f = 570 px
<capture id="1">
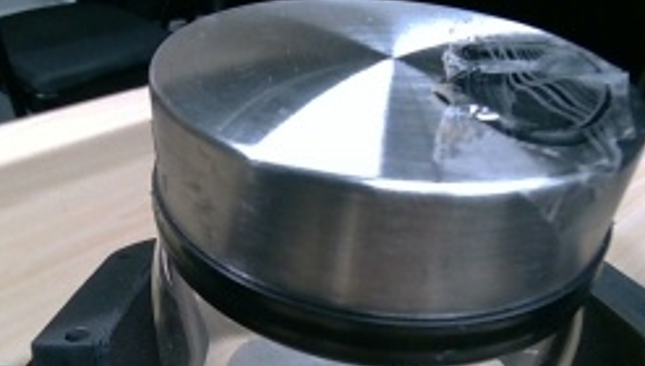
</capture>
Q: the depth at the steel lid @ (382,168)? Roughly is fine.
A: Roughly 51 mm
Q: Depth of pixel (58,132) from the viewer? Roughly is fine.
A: Roughly 417 mm
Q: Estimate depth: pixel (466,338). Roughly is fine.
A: Roughly 57 mm
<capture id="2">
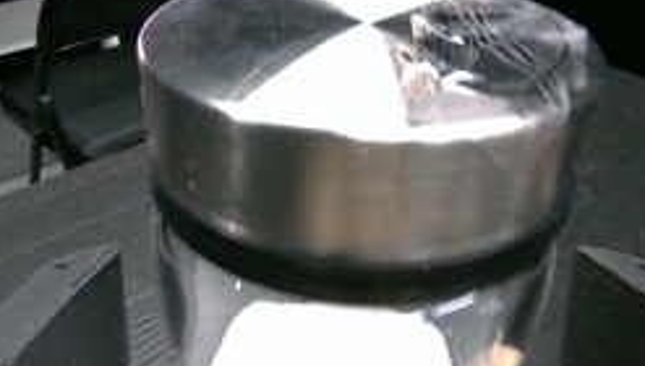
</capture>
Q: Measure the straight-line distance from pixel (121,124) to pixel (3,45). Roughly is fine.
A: Roughly 971 mm
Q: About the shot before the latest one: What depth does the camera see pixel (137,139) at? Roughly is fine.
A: Roughly 416 mm
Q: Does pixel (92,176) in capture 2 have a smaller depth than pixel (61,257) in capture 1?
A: Yes
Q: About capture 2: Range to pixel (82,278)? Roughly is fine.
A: Roughly 83 mm
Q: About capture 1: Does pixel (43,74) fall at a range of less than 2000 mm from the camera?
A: Yes
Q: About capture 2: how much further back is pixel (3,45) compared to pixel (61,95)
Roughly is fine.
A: Roughly 612 mm
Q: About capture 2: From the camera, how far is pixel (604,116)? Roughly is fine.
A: Roughly 287 mm
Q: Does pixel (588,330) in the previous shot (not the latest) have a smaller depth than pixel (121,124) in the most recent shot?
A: Yes
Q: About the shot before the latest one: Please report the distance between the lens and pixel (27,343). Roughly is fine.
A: Roughly 253 mm
